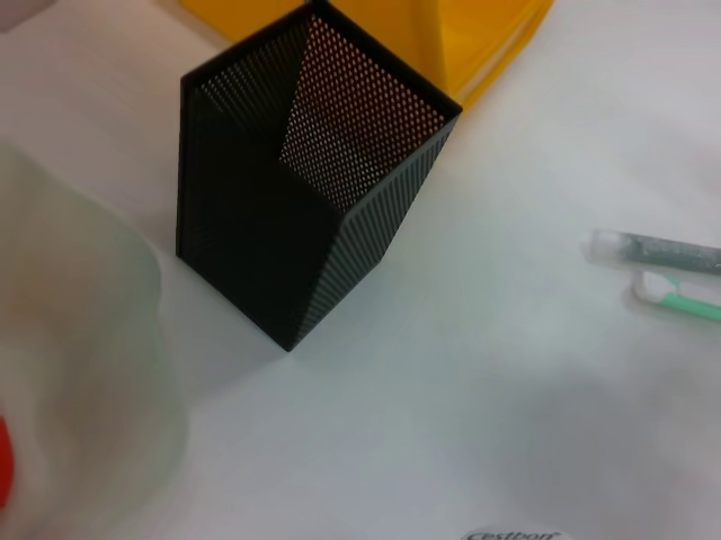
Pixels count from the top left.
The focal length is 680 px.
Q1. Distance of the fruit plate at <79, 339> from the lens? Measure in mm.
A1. Approximately 262 mm.

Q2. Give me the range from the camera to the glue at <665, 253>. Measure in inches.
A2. Roughly 14.9 in from the viewpoint.

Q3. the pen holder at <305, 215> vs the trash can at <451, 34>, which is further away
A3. The trash can sits farther back.

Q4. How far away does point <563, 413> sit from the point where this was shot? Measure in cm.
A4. Maybe 32.3 cm.

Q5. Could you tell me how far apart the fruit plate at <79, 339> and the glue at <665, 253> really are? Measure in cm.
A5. It comes to 29.9 cm.

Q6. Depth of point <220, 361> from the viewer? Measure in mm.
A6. Close to 295 mm.

